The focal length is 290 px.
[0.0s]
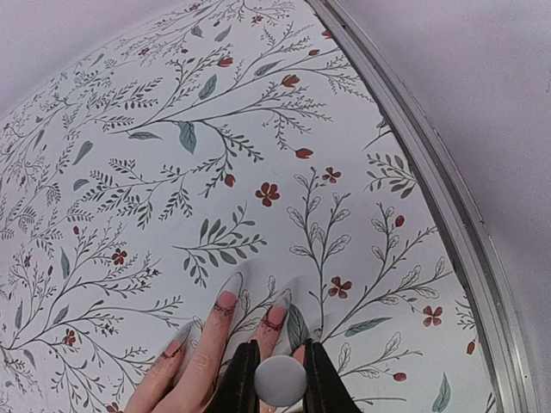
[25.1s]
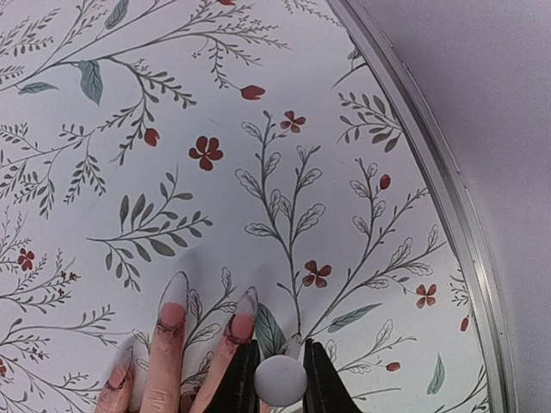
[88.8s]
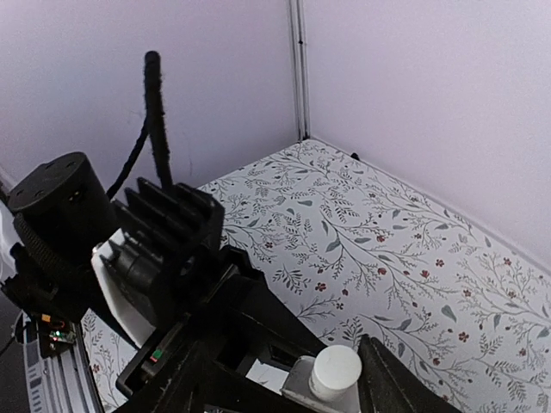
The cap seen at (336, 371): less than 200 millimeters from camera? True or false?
true

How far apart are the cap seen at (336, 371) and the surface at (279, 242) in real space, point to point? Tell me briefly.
About 446 millimeters.

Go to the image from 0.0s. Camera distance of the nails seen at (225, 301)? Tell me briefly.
Maybe 162 millimeters.

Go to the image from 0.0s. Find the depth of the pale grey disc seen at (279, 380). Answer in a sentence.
I'd estimate 68 millimeters.

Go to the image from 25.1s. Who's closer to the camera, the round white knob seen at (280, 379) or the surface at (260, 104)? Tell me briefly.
Closer: the round white knob seen at (280, 379)

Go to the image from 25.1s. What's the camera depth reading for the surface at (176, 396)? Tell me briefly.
Somewhere near 106 millimeters.

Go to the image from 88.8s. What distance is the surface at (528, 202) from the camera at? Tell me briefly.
Approximately 400 millimeters.

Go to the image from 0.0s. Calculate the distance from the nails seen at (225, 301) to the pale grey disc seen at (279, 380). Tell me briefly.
99 millimeters

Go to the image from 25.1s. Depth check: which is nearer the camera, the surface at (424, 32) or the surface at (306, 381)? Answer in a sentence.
The surface at (306, 381) is closest.

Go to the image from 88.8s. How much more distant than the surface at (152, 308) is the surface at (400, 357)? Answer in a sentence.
It's 260 millimeters deeper.

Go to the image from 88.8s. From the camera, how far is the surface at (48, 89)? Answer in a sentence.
It's roughly 429 millimeters from the lens.

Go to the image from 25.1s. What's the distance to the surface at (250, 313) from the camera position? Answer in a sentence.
The camera is 119 millimeters from the surface at (250, 313).

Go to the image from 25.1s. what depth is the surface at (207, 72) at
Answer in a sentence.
Its depth is about 145 millimeters.

